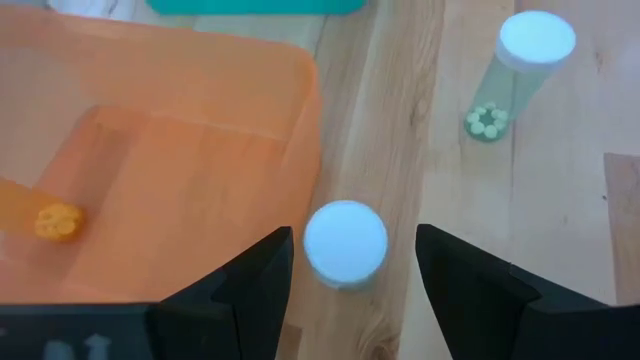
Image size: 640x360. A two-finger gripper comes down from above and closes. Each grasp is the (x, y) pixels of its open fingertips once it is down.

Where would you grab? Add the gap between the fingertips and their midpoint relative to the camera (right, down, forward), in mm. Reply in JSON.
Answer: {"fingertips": [[290, 271], [408, 245]], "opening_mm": 48, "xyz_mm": [10, 30, 128]}

